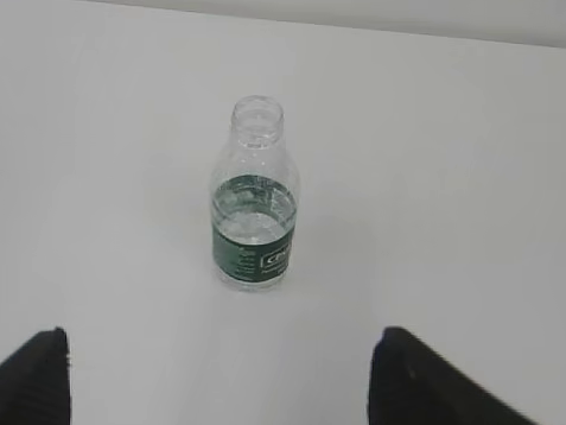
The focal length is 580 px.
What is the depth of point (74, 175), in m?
0.523
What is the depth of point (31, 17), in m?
0.640
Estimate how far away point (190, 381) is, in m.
0.419
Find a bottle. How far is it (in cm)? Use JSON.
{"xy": [254, 200], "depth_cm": 36.6}
